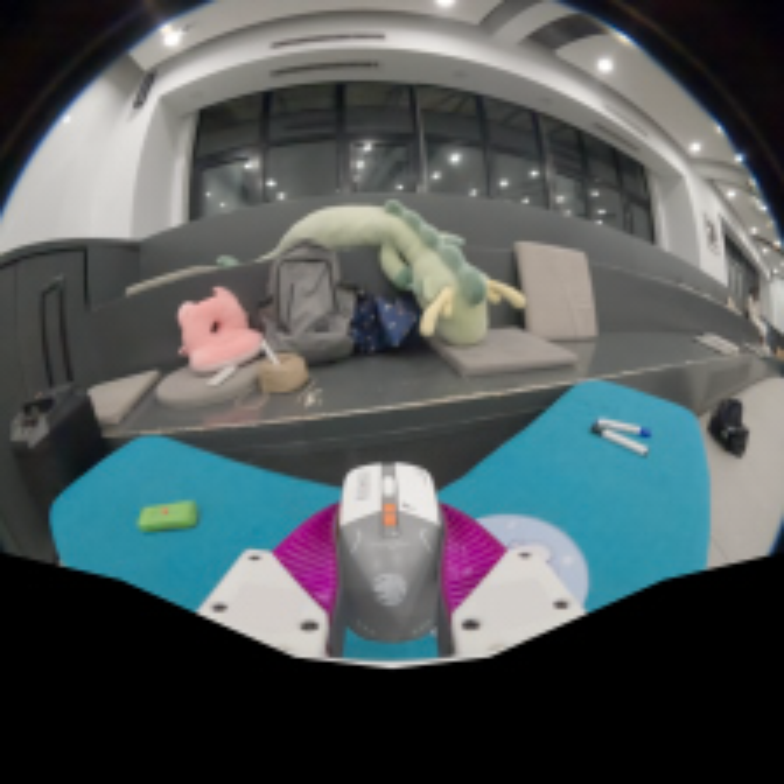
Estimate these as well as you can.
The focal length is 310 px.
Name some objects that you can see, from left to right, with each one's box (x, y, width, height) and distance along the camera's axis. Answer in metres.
1. green eraser: [136, 500, 64, 32]; 0.330 m
2. gray cushion: [158, 360, 101, 50]; 0.787 m
3. pink plush toy: [178, 287, 84, 87]; 0.993 m
4. green dragon plush toy: [259, 200, 266, 146]; 0.918 m
5. gray backpack: [259, 242, 98, 122]; 0.982 m
6. brown tape roll: [259, 354, 49, 38]; 0.824 m
7. dark blue fabric bag: [350, 290, 70, 64]; 1.058 m
8. gray cushion: [430, 329, 148, 49]; 0.977 m
9. gray cushion: [514, 242, 84, 98]; 1.227 m

